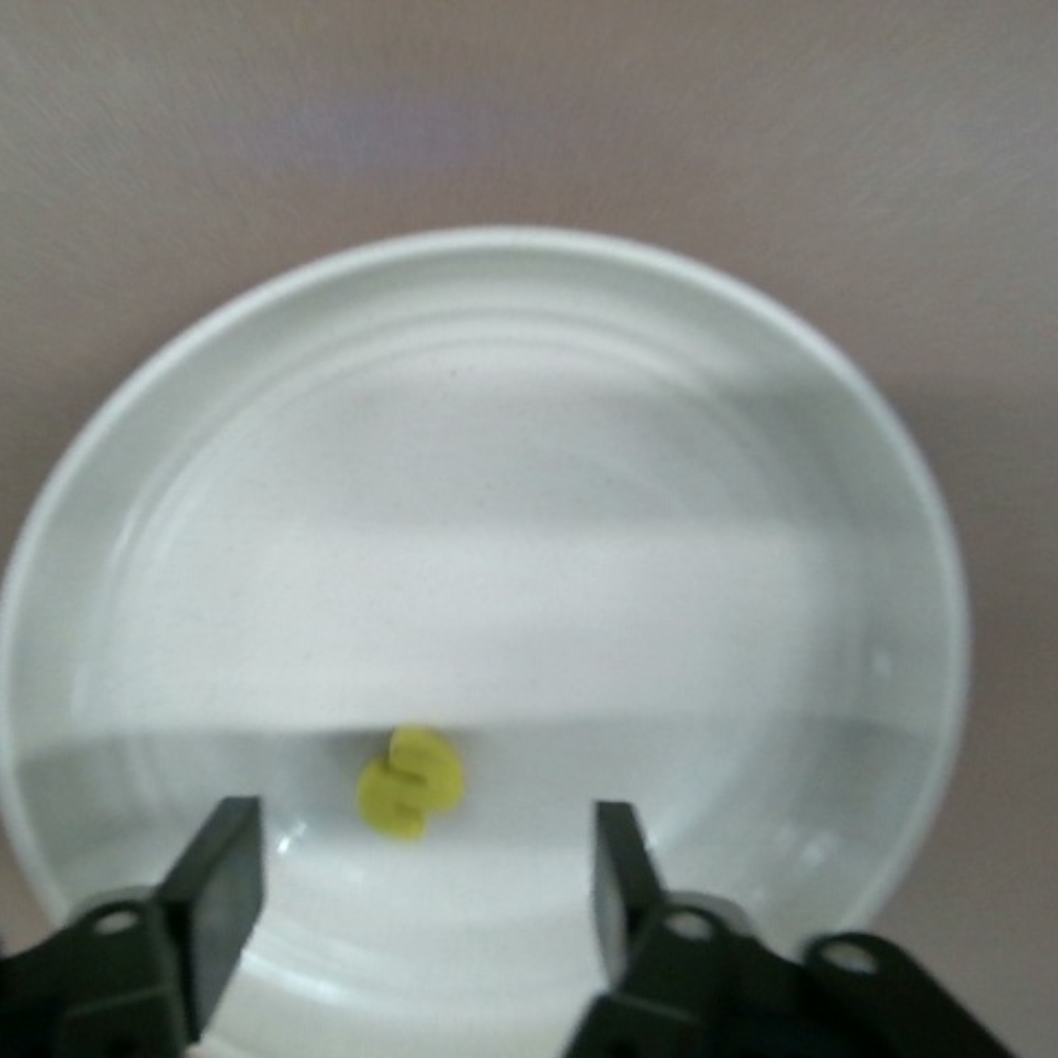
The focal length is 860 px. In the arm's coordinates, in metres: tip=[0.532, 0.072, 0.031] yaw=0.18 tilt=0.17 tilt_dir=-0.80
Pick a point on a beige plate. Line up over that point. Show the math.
Beige plate: at (836, 463)
Spot straight below the gripper: (426, 767)
Error right in the image ~ 0.087 m
Error up in the image ~ 0.069 m
Image right, in the arm's axes = (cos(yaw), sin(yaw)) = (cos(0.18), sin(0.18)) = (0.984, 0.179)
Image up, in the arm's axes = (-sin(yaw), cos(yaw)) = (-0.179, 0.984)
Move = error right * image right + error up * image up = 0.087 * (0.984, 0.179) + 0.069 * (-0.179, 0.984) = (0.073, 0.083) m
Goal = tip + move = (0.532, 0.072) + (0.073, 0.083) = (0.605, 0.155) m
Length of the move = sqrt(0.073**2 + 0.083**2) = 0.111 m
Lined up to begin with (within 0.02 m)? 0.111 >= 0.02, so no
